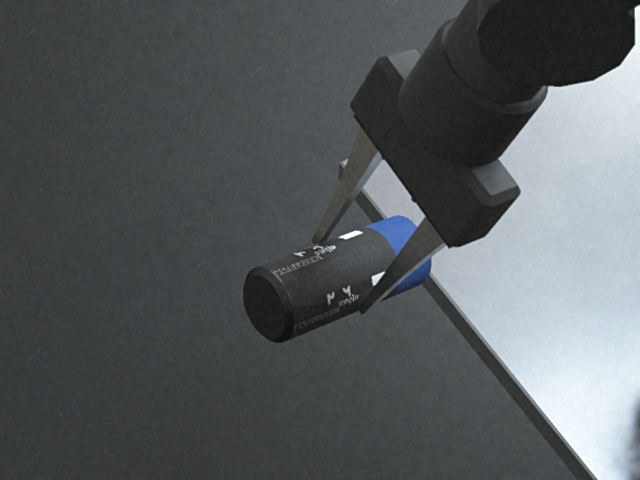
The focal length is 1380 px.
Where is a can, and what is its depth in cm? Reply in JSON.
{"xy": [326, 280], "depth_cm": 91.4}
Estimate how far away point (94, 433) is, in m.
1.85
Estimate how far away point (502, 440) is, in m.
1.86
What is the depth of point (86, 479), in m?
1.82
